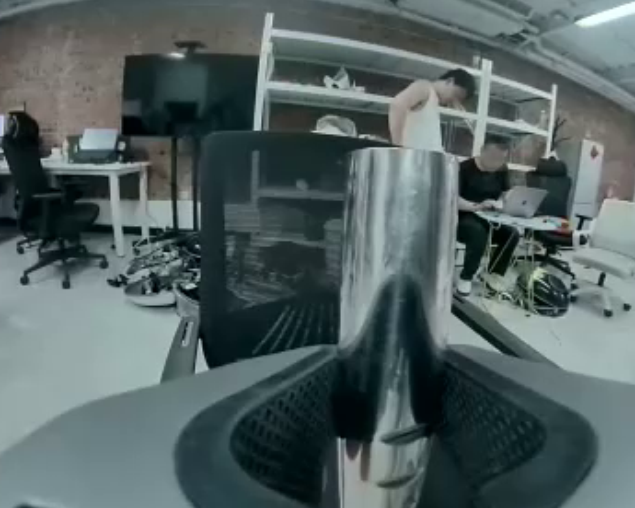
How far away from the viewer does point (634, 335) sit? Round it. Use a full sentence. -> Seen from the camera, point (634, 335) lies at a depth of 124 centimetres.
Point (593, 67) is further than point (427, 107) by how much? Round it. Use a full sentence. -> In this image, point (593, 67) is behind point (427, 107) by roughly 106 centimetres.
Could you figure out which of point (129, 247) and point (606, 363) is farther away? Use a full sentence. -> As for point (129, 247) and point (606, 363), the farther away is point (129, 247).
